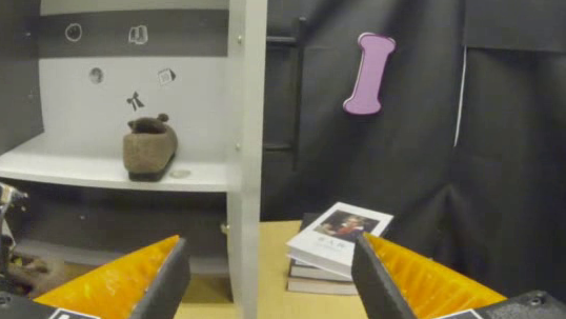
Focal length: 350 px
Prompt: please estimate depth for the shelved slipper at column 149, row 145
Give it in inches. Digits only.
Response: 19.9

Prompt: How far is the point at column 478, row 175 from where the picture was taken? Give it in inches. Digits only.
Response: 40.9

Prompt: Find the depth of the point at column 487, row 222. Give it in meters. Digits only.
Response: 0.995

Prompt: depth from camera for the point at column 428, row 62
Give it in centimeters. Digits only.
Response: 104.3

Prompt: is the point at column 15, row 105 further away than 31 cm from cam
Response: Yes

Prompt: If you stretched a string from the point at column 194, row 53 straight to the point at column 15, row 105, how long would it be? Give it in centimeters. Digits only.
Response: 43.5

